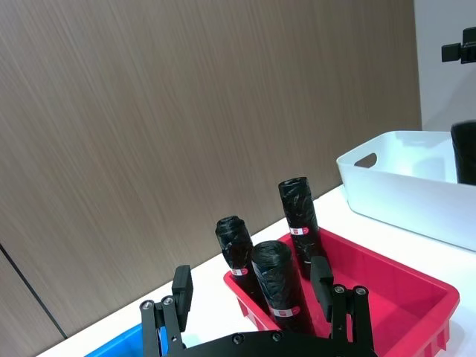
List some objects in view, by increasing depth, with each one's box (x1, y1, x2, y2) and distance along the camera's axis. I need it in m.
- black plastic bag roll: [252, 241, 314, 334]; 0.294 m
- red plastic bin: [224, 229, 460, 357]; 0.354 m
- black plastic bag roll: [216, 216, 268, 313]; 0.381 m
- black plastic bag roll: [278, 177, 327, 280]; 0.427 m
- white plastic bin: [337, 131, 476, 251]; 0.459 m

